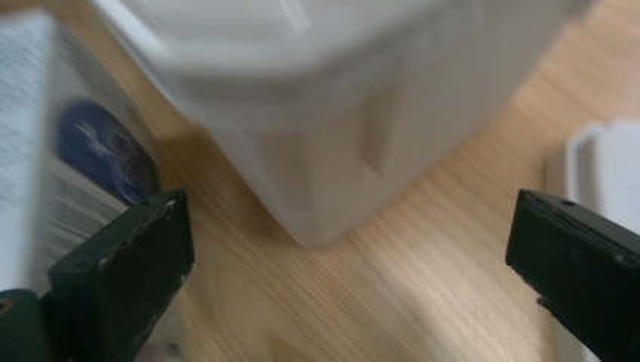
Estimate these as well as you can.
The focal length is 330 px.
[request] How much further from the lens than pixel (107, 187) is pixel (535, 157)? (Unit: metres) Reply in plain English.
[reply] Depth difference is 0.055m.
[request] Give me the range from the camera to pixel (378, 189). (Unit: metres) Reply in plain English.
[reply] 0.140m.
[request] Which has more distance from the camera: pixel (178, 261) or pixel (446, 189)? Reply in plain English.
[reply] Pixel (446, 189) is further.
